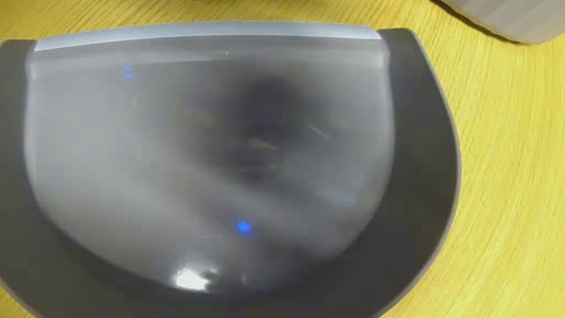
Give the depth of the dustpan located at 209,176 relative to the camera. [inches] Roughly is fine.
6 in
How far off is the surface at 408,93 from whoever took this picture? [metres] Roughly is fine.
0.16 m
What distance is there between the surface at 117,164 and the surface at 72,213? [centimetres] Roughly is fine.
3 cm
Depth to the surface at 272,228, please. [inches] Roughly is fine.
6 in
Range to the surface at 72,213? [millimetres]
133 mm
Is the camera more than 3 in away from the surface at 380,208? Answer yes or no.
Yes
